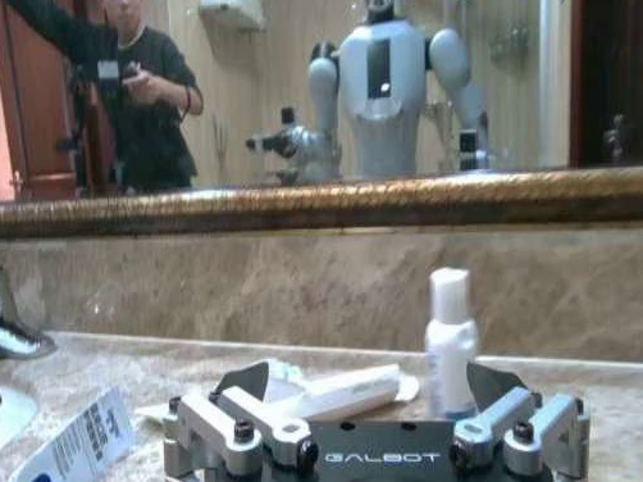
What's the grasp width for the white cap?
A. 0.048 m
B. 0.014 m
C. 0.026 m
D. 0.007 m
C
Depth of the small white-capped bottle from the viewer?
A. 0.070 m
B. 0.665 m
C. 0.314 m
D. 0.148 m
C
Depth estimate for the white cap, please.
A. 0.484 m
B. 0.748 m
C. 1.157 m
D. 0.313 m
D
